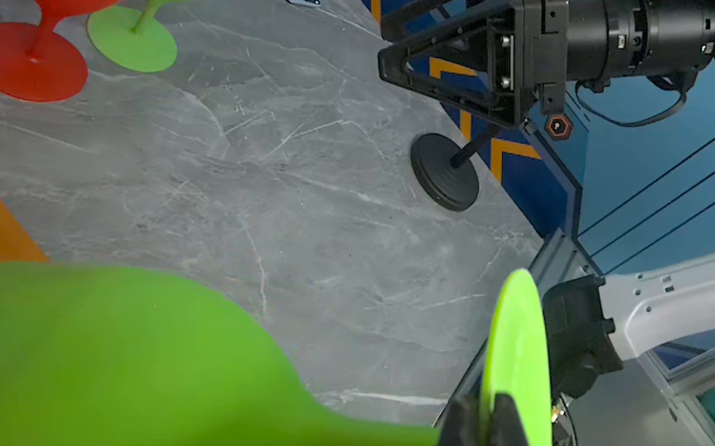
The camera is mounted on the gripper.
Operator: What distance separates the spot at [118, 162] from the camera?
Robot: 48.4cm
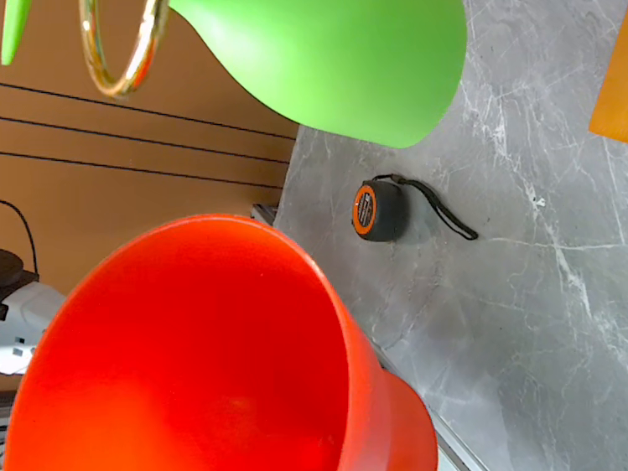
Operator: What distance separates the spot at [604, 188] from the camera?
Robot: 36.1cm
